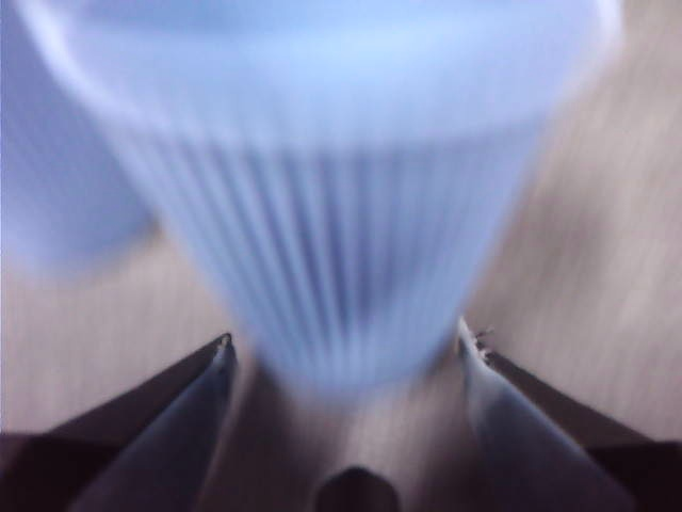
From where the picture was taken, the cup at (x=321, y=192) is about 7.5 cm away.
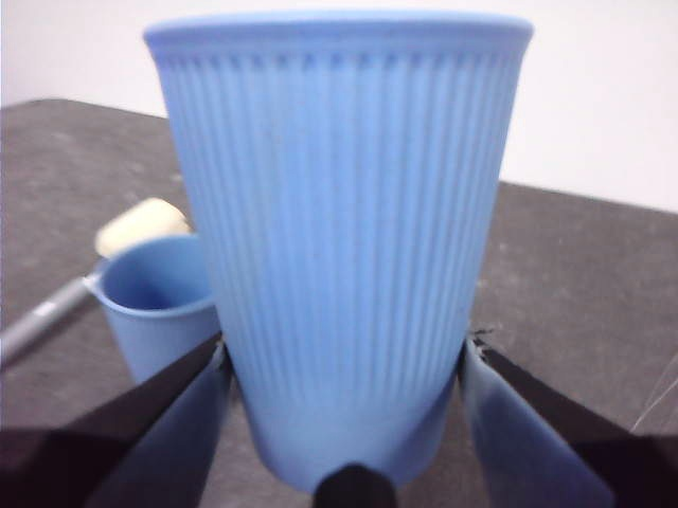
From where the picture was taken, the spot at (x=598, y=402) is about 34.9 cm away.
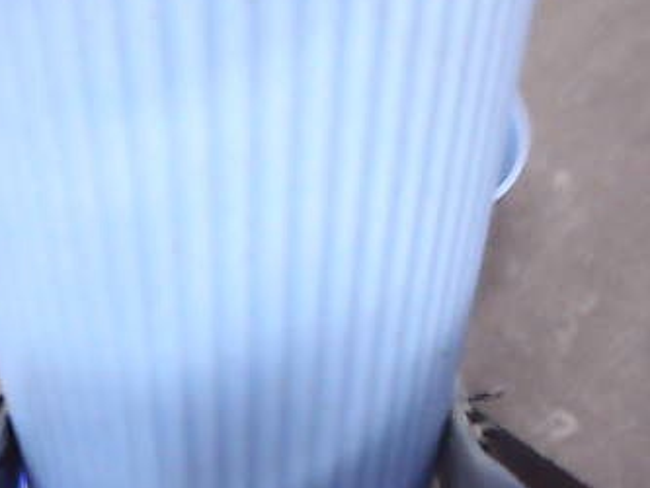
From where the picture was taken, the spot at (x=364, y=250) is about 8.4 cm away.
